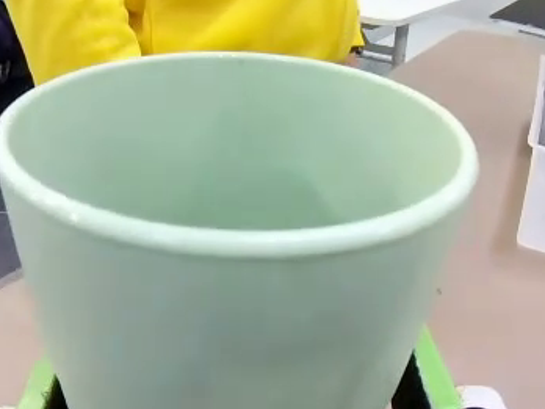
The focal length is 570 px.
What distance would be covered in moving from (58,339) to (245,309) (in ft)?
0.12

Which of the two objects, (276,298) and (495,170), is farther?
(495,170)

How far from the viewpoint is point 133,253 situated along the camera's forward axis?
68 mm

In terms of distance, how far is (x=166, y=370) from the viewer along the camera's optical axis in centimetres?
7.8

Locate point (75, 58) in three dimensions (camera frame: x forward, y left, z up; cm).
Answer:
(42.0, 15.4, 11.5)

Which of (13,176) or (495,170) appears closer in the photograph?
(13,176)

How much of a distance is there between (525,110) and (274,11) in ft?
1.04

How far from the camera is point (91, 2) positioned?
1.336 ft

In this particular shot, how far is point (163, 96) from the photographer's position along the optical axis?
0.414ft

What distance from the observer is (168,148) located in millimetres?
130

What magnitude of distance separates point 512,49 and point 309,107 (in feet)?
2.89

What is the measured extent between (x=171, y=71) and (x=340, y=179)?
4.6 cm

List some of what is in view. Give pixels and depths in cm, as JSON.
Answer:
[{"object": "cup", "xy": [232, 285], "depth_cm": 6.9}]

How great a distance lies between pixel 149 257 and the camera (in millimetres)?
68

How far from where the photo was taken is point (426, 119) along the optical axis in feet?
0.35

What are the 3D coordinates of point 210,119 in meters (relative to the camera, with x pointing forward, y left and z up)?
(0.132, 0.014, 0.020)

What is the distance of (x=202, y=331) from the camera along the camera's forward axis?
73 millimetres

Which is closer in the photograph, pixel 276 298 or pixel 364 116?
pixel 276 298
